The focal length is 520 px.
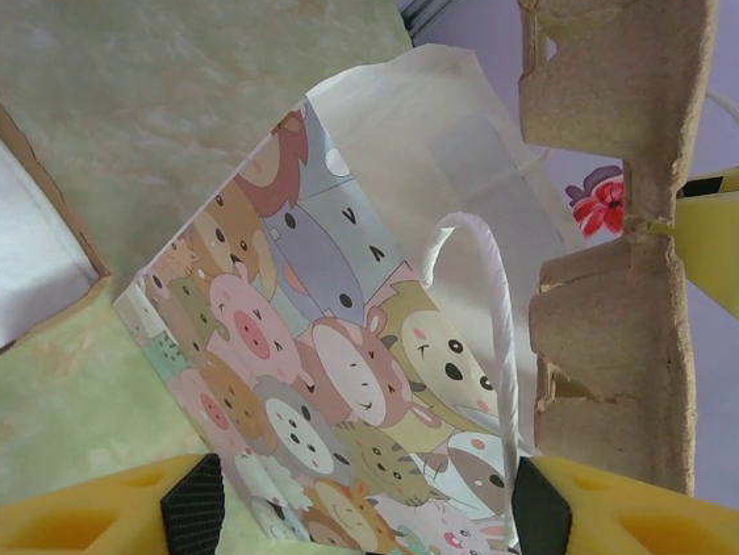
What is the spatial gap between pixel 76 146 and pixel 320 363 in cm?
28.2

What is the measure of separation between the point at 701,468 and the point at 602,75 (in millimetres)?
667

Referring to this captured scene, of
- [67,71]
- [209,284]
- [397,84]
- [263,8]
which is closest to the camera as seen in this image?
[397,84]

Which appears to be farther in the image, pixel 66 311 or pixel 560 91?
pixel 66 311

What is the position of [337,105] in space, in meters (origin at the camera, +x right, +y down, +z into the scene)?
(-0.011, -0.060, 0.182)

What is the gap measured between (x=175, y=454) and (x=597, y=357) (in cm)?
30.4

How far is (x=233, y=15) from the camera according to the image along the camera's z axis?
20.43 inches

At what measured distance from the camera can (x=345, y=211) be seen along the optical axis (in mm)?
177

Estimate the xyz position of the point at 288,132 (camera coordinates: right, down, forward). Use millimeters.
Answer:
(-28, -50, 177)

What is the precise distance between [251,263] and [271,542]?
0.257 metres

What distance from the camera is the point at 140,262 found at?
1.259 feet

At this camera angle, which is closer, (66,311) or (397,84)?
(397,84)

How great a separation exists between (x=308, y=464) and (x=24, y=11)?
0.394 metres

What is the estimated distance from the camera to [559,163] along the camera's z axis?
677 mm

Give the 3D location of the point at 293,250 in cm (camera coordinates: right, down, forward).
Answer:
(-3.0, -1.1, 20.3)

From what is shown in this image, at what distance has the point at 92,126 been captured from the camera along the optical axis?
39.2cm

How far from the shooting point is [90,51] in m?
0.410

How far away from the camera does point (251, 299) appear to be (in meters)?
0.239

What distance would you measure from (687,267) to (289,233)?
13.3 cm

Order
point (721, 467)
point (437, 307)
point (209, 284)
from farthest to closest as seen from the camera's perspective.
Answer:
point (721, 467) > point (209, 284) > point (437, 307)

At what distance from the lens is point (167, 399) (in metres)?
0.366

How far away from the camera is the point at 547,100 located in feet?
0.499

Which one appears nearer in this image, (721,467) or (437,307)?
(437,307)
